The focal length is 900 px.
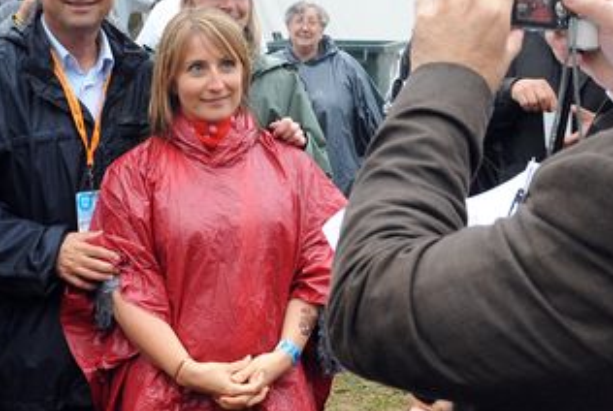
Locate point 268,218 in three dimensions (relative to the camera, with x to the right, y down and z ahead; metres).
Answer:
(-0.11, 0.03, 2.49)

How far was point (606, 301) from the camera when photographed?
31.8 inches

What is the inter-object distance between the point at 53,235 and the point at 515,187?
4.77ft

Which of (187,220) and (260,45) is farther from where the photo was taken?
(260,45)

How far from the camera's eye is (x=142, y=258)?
8.03 feet

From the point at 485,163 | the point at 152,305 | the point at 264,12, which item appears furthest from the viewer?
the point at 264,12

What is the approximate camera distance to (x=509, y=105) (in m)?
3.66

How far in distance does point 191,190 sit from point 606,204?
1766mm

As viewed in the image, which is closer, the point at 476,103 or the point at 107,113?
the point at 476,103

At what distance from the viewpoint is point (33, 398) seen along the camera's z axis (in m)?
2.62

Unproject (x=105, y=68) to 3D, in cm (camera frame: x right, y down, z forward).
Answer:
(-65, -45, 288)

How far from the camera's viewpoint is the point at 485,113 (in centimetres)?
107

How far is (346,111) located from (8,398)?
2830mm

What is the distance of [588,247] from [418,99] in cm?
31

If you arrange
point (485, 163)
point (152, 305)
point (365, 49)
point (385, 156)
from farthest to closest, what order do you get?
point (365, 49) → point (485, 163) → point (152, 305) → point (385, 156)

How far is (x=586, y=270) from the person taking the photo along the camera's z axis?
0.81m

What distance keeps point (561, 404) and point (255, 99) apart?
2569 millimetres

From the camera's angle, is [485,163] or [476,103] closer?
[476,103]

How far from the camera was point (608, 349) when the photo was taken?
0.82 metres

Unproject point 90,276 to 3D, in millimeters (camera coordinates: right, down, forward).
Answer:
(-595, 193, 2454)

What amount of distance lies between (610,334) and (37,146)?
2.13 meters

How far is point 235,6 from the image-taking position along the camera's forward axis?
3.58 metres

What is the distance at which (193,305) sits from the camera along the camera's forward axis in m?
2.44
